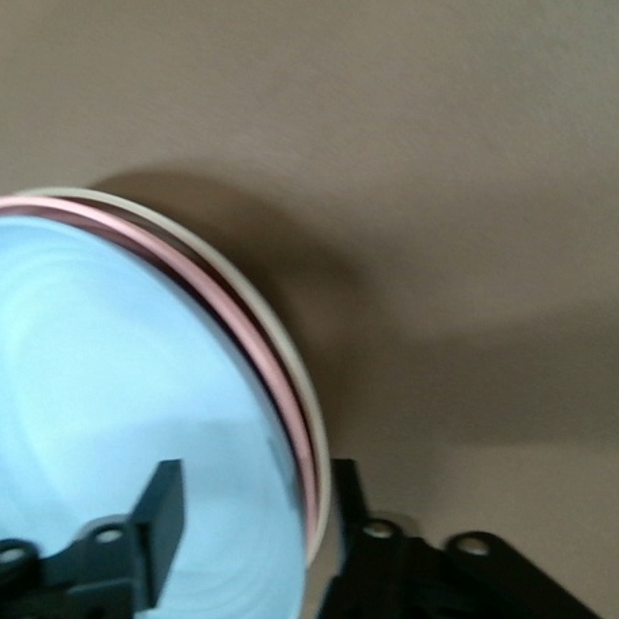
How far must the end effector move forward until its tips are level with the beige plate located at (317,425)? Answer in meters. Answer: Approx. 0.006 meters
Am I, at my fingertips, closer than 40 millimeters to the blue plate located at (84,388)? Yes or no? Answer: No
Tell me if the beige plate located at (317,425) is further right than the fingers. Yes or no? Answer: Yes
